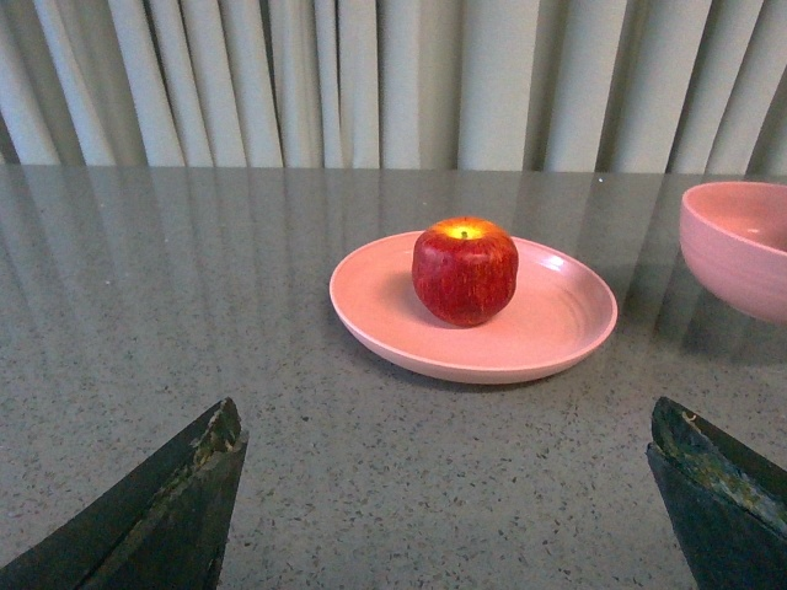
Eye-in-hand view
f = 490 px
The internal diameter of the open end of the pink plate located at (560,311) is 18.5 centimetres.
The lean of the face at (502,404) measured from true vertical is 90°.
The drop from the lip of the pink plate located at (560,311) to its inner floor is 2.4 centimetres.
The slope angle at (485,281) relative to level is 87°.
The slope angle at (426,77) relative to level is 87°.
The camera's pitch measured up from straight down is 62°.
